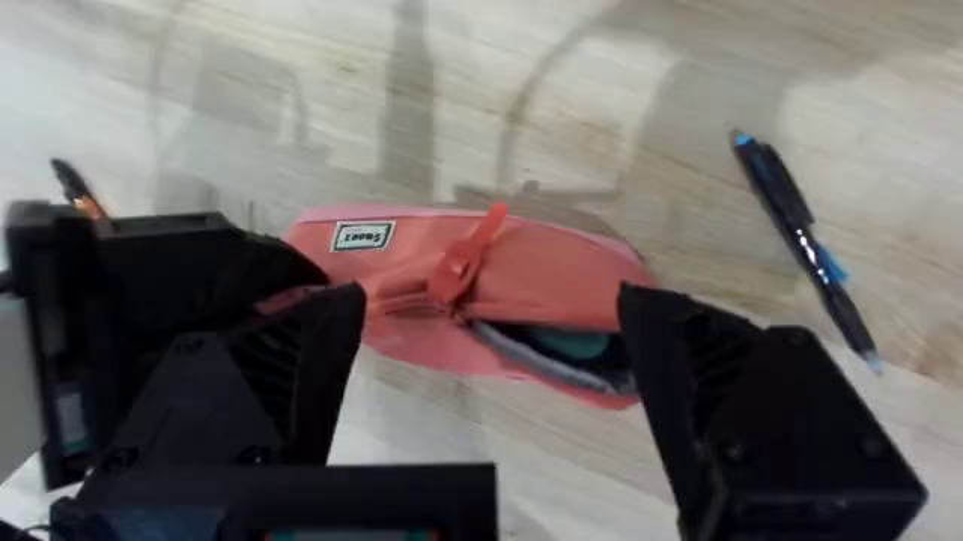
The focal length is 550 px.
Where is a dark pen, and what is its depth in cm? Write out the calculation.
Pixel: (771, 179)
Edges: (742, 132), (882, 366)
Apparent size = √((882 - 742)² + (366 - 132)²) = 273 px
Real size ≈ 14.8 cm
Depth = focal length · real size / apparent size = 550 · 14.8 / 273 = 29.8 cm
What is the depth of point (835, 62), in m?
0.264
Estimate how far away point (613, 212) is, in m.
0.308
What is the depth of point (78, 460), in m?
0.209
